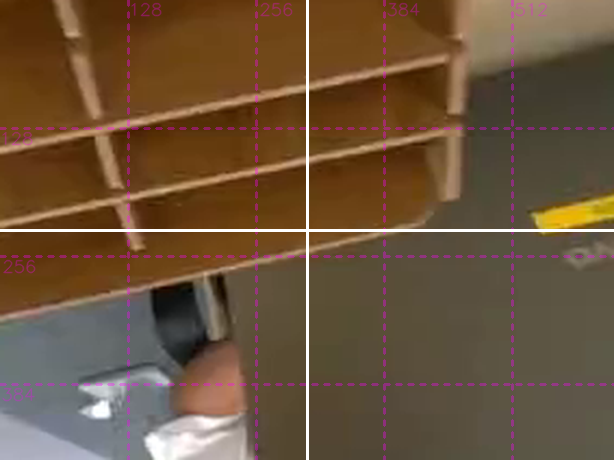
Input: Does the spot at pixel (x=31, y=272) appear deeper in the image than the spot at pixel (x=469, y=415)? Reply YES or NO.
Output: NO
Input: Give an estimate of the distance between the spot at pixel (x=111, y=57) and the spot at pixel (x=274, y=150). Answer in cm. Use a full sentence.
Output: From the spot at pixel (x=111, y=57) to the spot at pixel (x=274, y=150) it is 5.5 cm.
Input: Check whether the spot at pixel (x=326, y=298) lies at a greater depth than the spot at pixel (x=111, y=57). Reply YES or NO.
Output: YES
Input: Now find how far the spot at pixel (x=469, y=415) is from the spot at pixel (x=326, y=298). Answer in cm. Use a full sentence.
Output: The actual distance between the spot at pixel (x=326, y=298) and the spot at pixel (x=469, y=415) is close to 8.7 cm.
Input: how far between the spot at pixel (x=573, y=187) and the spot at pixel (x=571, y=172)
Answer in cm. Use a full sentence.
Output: The distance from the spot at pixel (x=573, y=187) to the spot at pixel (x=571, y=172) is 1.0 cm.
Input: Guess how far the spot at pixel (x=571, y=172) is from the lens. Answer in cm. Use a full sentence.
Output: From where the picture was taken, the spot at pixel (x=571, y=172) is about 46.4 cm away.
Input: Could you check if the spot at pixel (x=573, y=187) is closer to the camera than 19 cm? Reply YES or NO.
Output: NO
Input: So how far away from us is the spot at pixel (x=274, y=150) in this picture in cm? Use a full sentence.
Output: The distance between the lens and the spot at pixel (x=274, y=150) is 28.6 cm.
